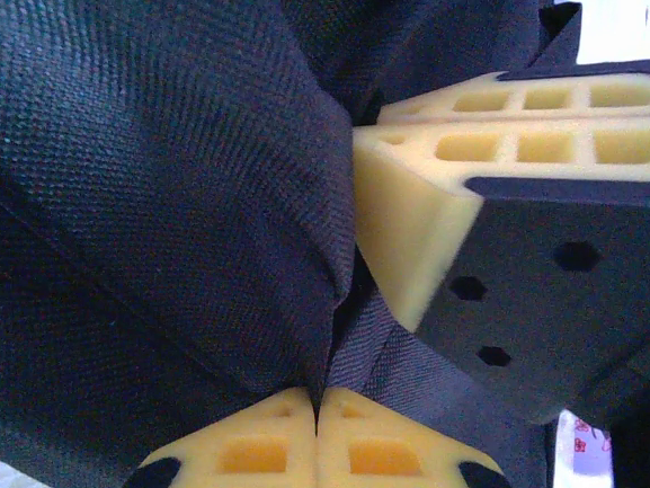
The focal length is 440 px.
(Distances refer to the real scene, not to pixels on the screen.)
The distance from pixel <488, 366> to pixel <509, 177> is 0.040 m.
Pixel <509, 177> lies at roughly 0.066 m from the camera.
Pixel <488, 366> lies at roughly 0.087 m from the camera.
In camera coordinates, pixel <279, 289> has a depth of 0.088 m.
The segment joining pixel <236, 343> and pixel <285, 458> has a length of 0.031 m.
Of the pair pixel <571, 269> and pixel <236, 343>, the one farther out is pixel <236, 343>.
